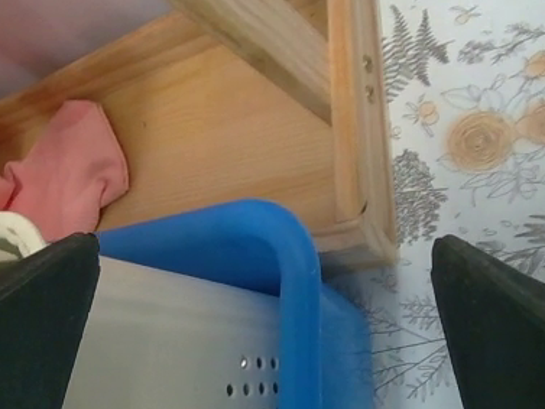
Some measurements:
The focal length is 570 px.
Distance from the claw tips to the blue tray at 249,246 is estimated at 0.10 m.
